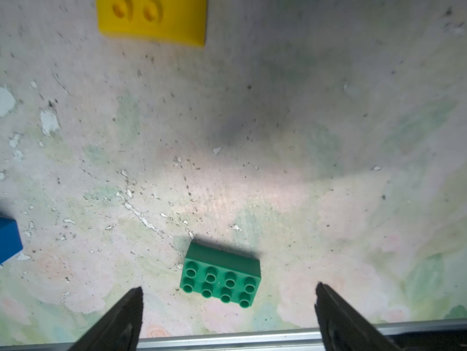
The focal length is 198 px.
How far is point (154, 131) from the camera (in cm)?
14.6
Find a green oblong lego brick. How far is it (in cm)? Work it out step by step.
Location: (221, 279)
Edge pixels: (183, 265), (258, 285)
Size in the image = √((258 − 183)² + (285 − 265)²) = 78 px
Actual size ≈ 6.2 cm
Depth = focal length × actual size / size in the image = 198 × 6.2 / 78 = 15.7 cm
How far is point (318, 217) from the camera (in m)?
0.157
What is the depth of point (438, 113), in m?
0.126
